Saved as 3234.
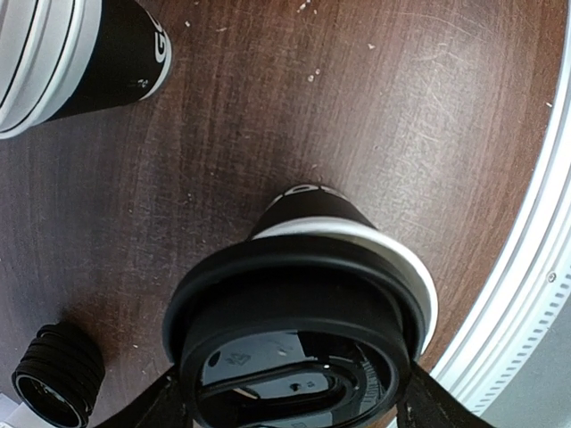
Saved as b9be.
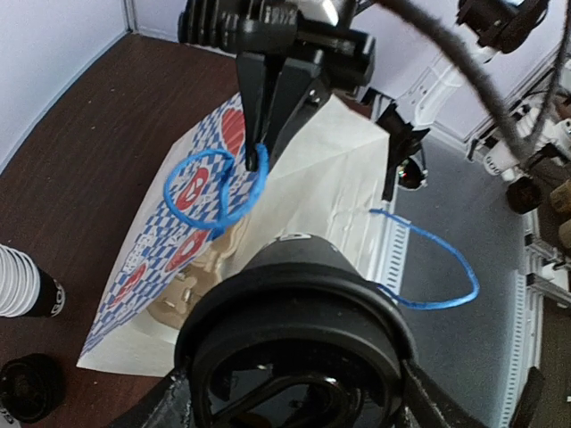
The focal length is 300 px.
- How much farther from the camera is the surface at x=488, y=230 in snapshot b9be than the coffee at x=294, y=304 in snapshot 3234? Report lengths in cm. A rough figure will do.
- 54 cm
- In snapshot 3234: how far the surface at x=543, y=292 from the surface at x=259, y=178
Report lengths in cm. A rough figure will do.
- about 28 cm
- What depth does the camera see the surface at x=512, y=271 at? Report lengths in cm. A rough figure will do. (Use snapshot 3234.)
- about 21 cm
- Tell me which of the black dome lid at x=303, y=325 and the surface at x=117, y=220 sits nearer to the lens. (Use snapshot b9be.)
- the black dome lid at x=303, y=325
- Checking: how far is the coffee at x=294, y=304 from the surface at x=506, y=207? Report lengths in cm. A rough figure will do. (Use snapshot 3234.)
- about 21 cm
